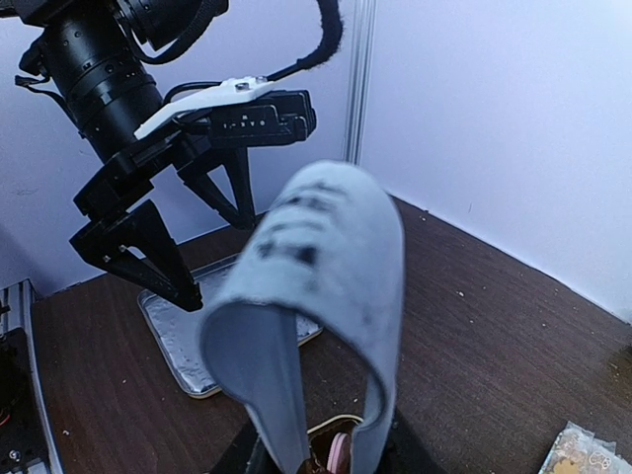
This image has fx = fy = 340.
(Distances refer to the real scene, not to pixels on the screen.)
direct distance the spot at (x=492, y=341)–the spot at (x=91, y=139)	0.463 meters
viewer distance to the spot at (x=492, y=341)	0.379 meters
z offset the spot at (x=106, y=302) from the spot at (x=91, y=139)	0.218 meters
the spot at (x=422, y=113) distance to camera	0.629 meters
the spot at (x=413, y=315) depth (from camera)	0.417 meters
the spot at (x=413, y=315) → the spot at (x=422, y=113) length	0.418 meters
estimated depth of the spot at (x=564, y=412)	0.280 meters
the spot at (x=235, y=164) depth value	0.239 meters
